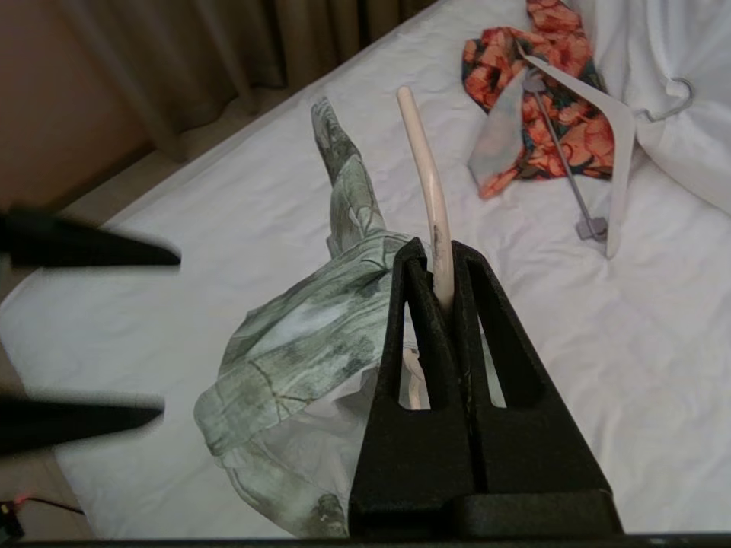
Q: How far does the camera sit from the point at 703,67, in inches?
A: 28.6in
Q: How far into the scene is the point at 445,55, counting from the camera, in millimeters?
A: 1011mm
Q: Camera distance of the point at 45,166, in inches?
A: 67.2in
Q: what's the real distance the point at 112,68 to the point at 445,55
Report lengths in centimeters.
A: 118.5cm
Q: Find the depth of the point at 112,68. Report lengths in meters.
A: 1.645m
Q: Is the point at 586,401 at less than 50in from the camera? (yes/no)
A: yes
